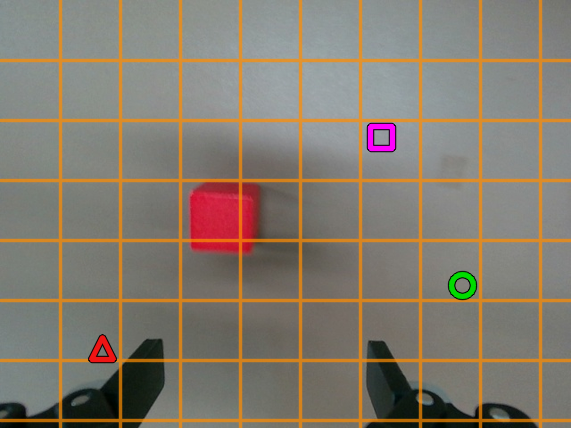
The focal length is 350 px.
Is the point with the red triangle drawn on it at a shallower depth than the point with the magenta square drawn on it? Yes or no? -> No.
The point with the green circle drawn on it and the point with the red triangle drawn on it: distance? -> 37.2 centimetres.
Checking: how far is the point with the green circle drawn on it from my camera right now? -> 33.4 centimetres.
